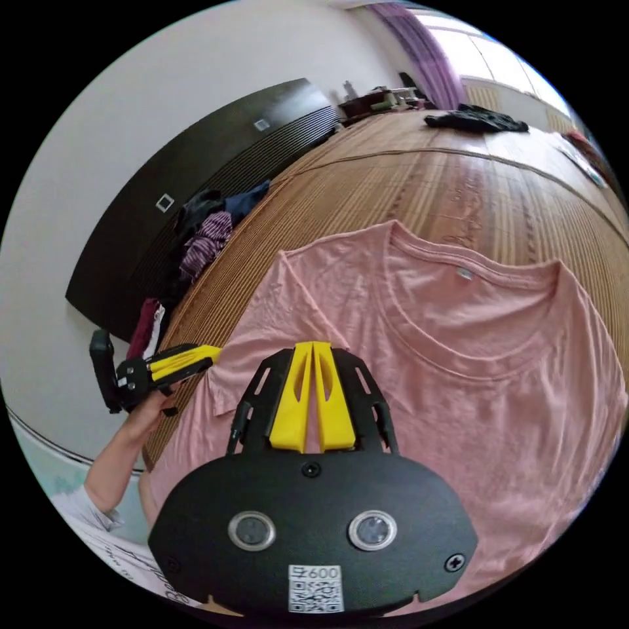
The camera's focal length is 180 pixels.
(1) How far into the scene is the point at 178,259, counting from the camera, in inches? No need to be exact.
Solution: 27 inches
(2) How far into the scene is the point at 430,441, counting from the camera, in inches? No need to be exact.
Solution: 5 inches
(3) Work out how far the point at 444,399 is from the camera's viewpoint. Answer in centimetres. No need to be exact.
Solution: 14 centimetres
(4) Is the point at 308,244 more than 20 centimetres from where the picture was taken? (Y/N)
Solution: Y
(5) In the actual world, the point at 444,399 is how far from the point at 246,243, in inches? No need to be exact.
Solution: 23 inches
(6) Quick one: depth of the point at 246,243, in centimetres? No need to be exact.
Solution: 52 centimetres
